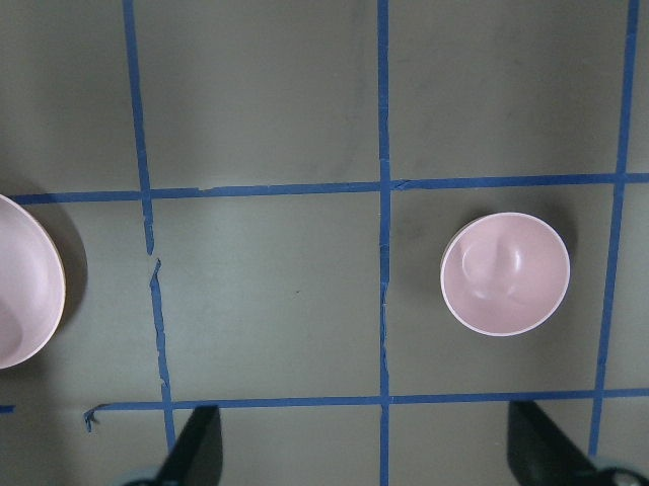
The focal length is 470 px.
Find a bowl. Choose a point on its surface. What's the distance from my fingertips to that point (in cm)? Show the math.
Where the fingertips would meet: at (361, 413), depth ≈ 16.0 cm
Bowl: at (505, 263), depth ≈ 48.9 cm
Forward = object depth - fingertip depth = 48.9 - 16.0 = 32.9 cm
Right of the fingertips ≈ 17.4 cm
Down from the fingertips ≈ -3.8 cm
Total distance = sqrt(forward^2 + right^2 + down^2) = sqrt(32.9^2 + 17.4^2 + (-3.8)^2) = 37.4 cm
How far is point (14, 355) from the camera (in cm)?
49.8
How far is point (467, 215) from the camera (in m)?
0.483
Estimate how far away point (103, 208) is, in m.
0.484
